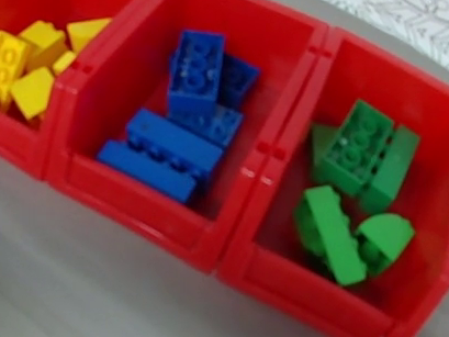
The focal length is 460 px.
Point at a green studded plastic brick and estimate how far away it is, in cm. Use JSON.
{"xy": [384, 235], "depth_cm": 25.5}
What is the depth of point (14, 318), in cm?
27.5
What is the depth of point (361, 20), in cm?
39.8
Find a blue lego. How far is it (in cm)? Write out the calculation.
Position in the image: (198, 58)
Edge pixels: (171, 70), (219, 76)
Span in the image = sqrt((219 - 171)**2 + (76 - 70)**2) = 48 px
Actual span ~ 3.3 cm
Distance from the camera = focal length * actual span / span in the image = 460 * 3.3 / 48 = 31.6 cm
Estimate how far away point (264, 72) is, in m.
0.339
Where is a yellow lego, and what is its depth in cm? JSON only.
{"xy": [30, 91], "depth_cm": 31.8}
